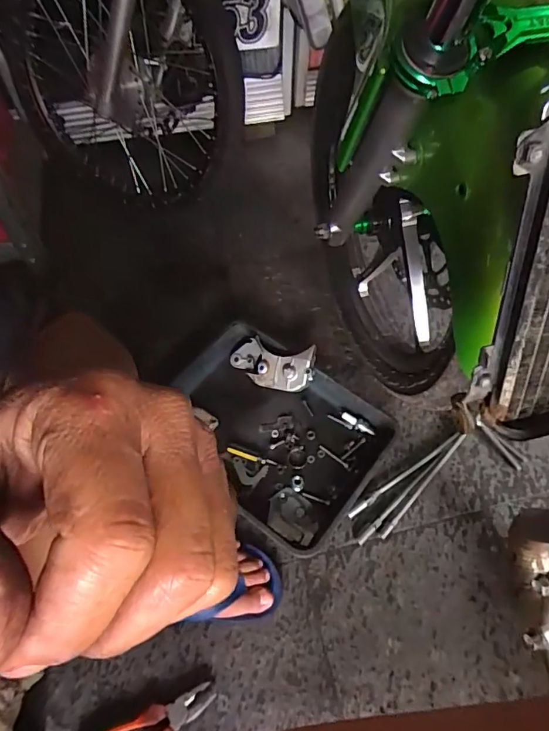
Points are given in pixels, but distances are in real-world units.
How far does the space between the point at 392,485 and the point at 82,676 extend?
0.501 meters

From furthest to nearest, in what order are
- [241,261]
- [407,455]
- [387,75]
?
[241,261]
[407,455]
[387,75]

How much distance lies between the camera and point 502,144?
1.420 feet

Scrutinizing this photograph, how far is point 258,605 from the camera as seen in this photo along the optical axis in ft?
2.069

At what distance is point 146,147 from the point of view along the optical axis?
1.069m

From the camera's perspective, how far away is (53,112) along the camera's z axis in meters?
0.988

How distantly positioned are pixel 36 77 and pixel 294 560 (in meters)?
1.042

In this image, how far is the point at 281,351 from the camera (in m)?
0.819

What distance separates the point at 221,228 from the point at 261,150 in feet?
1.036

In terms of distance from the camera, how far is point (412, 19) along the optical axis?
359mm

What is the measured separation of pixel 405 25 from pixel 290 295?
0.606 meters

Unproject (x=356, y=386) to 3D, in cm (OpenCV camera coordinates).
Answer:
(14.8, 3.8, 84.5)

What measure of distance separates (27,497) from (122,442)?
3.8cm

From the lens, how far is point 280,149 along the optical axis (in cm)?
119.4

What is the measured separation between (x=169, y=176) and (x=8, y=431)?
937 mm

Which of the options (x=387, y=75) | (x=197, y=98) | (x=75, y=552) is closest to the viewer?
(x=75, y=552)

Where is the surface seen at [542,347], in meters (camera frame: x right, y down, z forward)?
(0.150, -0.010, 0.263)

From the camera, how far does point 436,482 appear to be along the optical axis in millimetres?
753

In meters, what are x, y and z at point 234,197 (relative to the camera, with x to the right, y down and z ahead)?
(-0.088, -0.374, 1.048)

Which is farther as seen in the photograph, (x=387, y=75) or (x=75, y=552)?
(x=387, y=75)

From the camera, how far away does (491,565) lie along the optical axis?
686mm

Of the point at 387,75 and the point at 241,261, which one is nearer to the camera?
the point at 387,75
